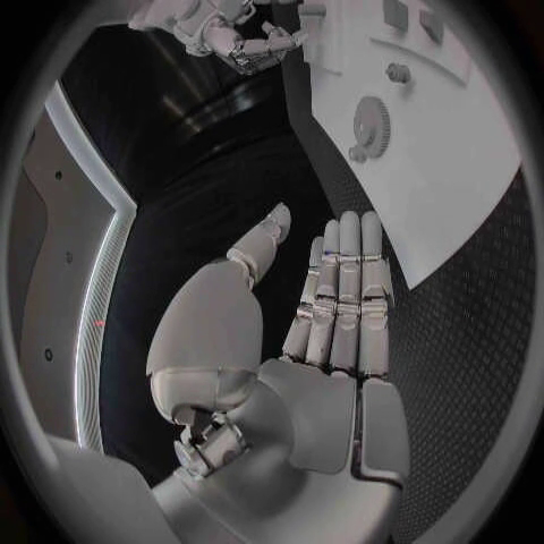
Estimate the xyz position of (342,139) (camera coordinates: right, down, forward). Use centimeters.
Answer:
(11.8, -18.1, 21.2)

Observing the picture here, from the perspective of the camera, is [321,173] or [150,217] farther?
[150,217]

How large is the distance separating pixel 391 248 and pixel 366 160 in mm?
103

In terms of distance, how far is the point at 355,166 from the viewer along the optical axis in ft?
0.667

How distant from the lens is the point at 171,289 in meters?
0.857

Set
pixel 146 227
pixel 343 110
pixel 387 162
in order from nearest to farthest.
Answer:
pixel 387 162
pixel 343 110
pixel 146 227

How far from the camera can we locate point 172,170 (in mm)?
1214

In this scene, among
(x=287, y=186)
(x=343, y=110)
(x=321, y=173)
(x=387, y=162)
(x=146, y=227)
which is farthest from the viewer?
(x=146, y=227)

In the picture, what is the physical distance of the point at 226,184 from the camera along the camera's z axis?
1.048 meters

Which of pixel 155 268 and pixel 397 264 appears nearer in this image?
pixel 397 264

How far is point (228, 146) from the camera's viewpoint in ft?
3.794

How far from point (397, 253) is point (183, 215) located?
1.302m

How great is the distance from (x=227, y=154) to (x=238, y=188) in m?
0.460

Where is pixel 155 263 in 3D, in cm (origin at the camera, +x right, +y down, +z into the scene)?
(-90.6, -5.6, 98.6)

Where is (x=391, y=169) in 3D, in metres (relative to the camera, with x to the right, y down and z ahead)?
(0.132, -0.092, 0.128)

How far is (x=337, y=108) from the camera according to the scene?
0.614 feet

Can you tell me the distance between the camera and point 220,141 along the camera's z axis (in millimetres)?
1106

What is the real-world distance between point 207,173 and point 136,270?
36.61 inches

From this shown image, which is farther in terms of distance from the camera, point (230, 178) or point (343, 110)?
point (230, 178)

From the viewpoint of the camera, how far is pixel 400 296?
0.166 meters

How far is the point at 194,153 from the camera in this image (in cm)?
114.3

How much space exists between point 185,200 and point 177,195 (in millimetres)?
171

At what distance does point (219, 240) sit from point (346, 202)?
76.9cm
